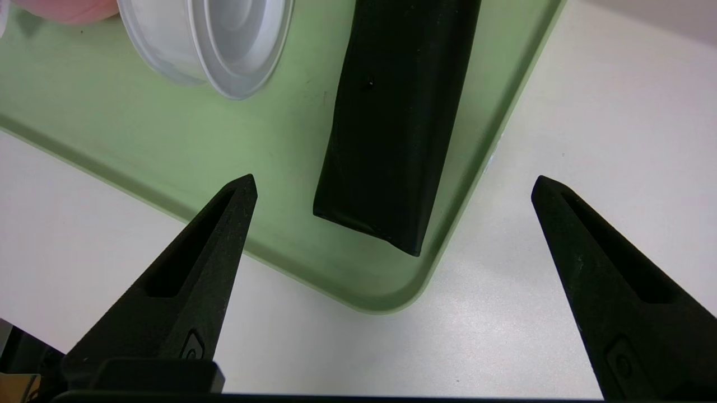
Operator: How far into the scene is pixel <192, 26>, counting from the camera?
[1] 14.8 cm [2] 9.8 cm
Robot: [1] 14.8 cm
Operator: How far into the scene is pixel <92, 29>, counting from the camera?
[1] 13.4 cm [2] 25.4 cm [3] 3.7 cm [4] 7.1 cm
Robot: [2] 25.4 cm
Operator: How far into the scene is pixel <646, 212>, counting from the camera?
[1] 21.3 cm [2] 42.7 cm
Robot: [1] 21.3 cm
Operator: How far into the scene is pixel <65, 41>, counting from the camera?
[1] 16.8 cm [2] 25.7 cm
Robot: [2] 25.7 cm
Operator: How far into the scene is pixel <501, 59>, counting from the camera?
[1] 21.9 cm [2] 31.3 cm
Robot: [1] 21.9 cm
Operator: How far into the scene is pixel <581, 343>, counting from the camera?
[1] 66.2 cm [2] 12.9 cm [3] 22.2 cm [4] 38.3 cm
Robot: [3] 22.2 cm
